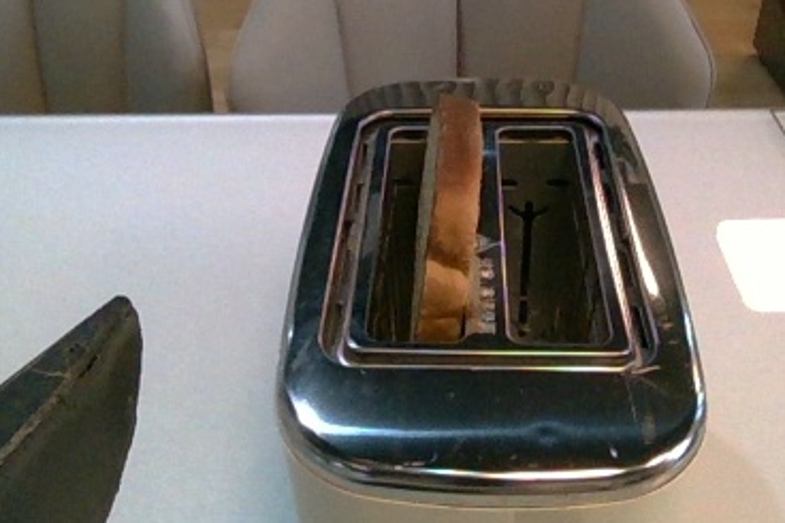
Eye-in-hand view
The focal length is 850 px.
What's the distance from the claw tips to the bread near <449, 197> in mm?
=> 218 mm.
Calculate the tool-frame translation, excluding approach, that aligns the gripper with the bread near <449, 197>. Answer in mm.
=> Right: 3 mm / down: 108 mm.
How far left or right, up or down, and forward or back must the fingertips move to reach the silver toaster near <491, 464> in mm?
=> Right: 14 mm / down: 145 mm / forward: 99 mm.
